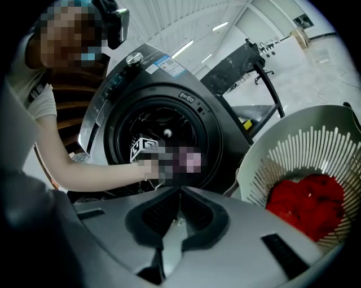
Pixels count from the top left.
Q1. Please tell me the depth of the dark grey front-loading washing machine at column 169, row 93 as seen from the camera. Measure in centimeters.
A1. 27.0 centimeters

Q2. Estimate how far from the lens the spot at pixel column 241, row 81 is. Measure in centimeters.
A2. 267.9 centimeters

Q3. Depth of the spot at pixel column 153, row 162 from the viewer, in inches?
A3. 10.3 inches

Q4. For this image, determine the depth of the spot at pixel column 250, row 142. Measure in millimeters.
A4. 527 millimeters

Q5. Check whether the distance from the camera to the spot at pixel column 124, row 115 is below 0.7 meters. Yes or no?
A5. Yes

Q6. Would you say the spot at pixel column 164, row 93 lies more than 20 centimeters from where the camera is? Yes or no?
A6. Yes

